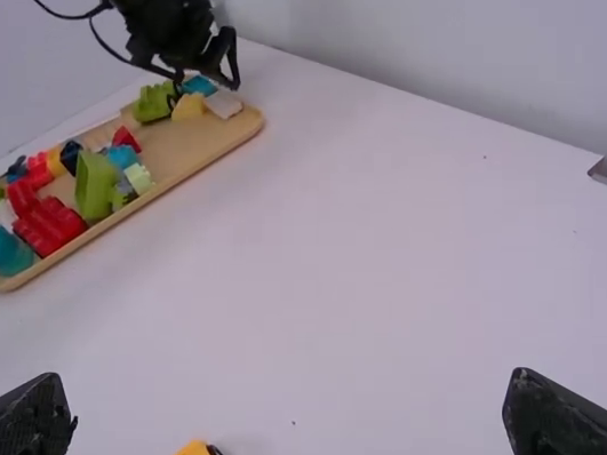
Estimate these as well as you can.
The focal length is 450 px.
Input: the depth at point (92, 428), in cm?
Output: 32.8 centimeters
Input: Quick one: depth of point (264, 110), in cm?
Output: 60.1 centimeters
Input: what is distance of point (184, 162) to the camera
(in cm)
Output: 55.3 centimeters
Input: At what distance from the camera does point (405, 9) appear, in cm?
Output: 50.3 centimeters
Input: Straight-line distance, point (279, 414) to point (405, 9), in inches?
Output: 17.3 inches
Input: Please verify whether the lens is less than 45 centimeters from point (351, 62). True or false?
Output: false
